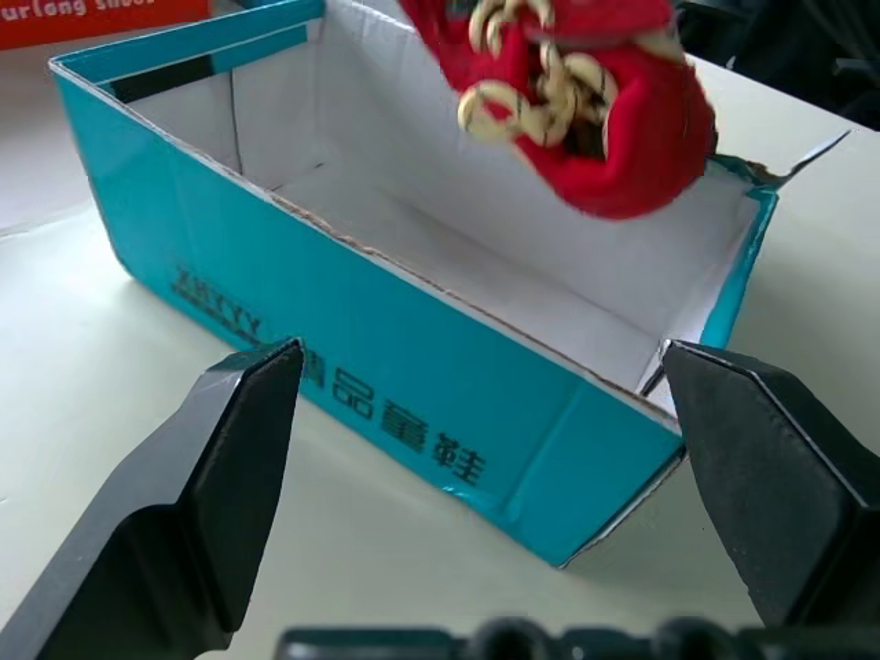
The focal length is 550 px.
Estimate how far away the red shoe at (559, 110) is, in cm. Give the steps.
Physical size ≈ 7.3 cm
Endpoints: (459, 110), (711, 110)
Size in pixels = 711 - 459 = 252 px
Distance = focal length · physical size / size in pixels = 550 · 7.3 / 252 = 15.9 cm
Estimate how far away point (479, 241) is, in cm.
25.9
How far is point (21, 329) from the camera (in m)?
0.190
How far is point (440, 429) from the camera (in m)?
0.151
